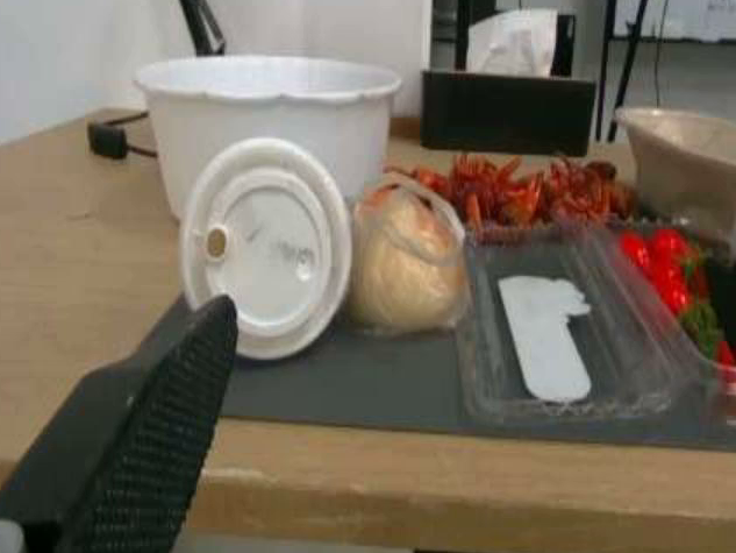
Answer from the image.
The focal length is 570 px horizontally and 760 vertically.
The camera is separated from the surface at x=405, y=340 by 32.3 cm.
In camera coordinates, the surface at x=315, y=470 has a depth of 23.8 cm.
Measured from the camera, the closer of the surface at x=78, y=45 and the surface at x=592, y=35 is the surface at x=78, y=45.
